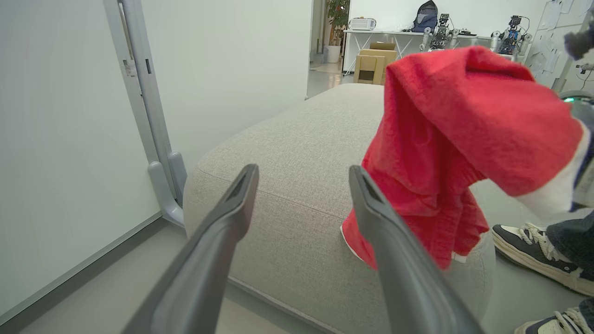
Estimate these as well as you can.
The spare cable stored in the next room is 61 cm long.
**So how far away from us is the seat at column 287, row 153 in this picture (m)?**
I'd estimate 0.427 metres.

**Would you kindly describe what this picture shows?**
A gripper's two dark fingers reach towards a grey padded seat with a red cloth draped over it, in a room with white panels and a table in the background.

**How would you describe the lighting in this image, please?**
The scene is brightly and fairly evenly lit.

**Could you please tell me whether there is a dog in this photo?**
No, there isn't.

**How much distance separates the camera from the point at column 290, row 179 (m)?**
Depth: 0.374 metres.

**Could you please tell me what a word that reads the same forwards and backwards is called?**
A palindrome.

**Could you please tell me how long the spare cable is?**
The spare cable is 61 cm long.

